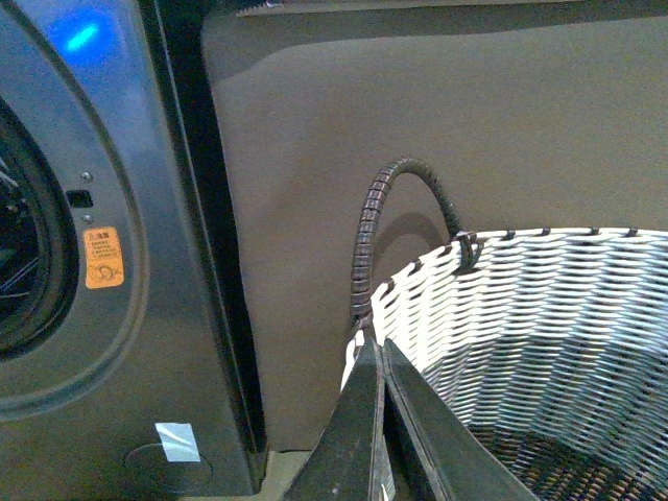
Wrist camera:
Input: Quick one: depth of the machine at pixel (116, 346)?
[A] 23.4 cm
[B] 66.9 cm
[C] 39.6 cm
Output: C
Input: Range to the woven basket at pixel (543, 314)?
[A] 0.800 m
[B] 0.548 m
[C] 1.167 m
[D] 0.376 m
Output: D
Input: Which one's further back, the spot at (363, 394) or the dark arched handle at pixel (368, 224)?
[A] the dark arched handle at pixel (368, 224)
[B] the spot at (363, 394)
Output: A
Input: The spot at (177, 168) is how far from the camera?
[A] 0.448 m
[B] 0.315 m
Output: B
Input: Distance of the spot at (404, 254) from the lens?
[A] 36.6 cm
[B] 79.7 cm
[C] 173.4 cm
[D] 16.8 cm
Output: A
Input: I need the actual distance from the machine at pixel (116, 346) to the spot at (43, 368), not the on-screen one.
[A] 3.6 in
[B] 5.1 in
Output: A
